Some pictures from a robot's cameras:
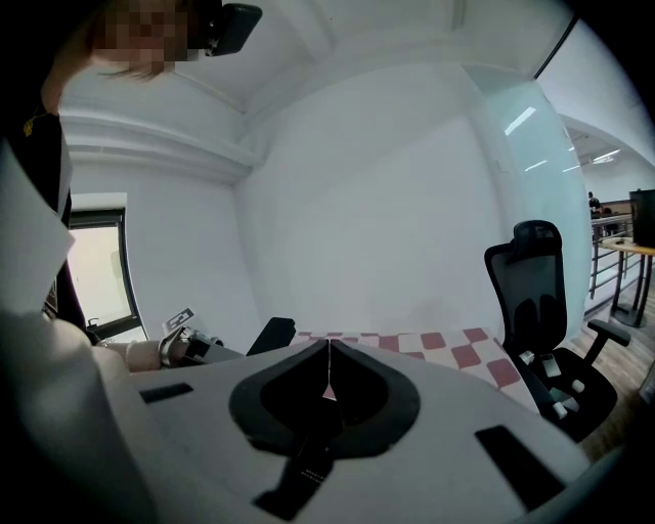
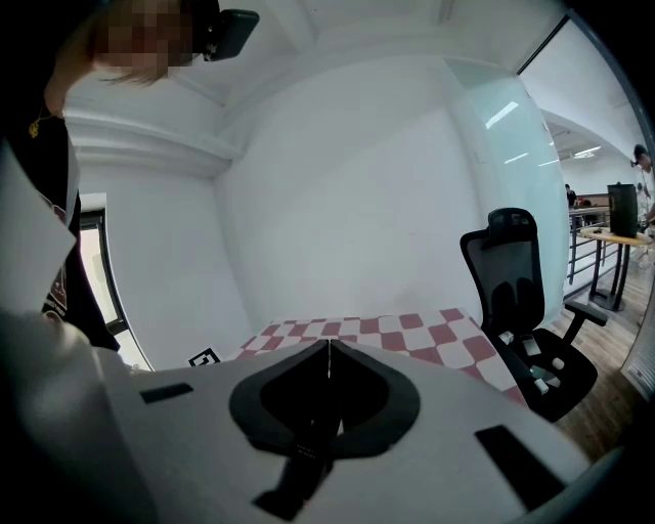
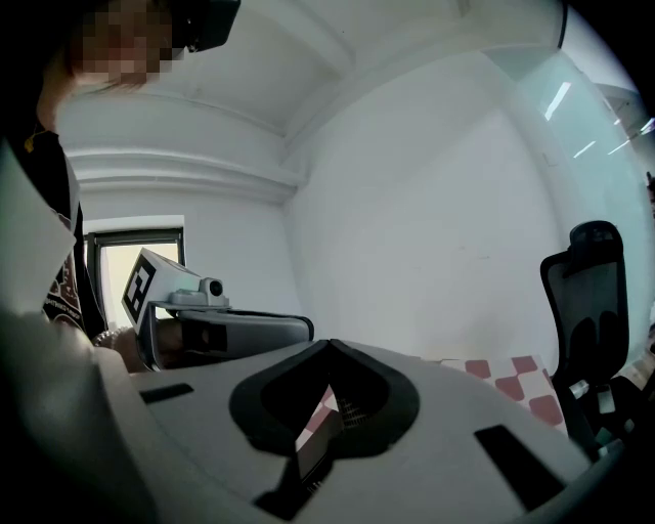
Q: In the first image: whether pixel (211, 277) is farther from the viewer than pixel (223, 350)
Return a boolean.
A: True
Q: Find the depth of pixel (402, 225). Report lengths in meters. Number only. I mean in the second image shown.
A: 0.929
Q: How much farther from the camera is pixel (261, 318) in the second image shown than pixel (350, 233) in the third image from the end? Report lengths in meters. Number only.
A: 0.439
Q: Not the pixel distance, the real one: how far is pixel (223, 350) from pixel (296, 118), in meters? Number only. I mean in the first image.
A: 1.651
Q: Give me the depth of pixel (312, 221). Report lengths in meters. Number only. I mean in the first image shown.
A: 1.140
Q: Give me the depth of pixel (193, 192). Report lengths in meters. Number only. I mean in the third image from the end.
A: 1.067
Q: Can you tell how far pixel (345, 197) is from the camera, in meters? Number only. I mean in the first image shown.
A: 1.013
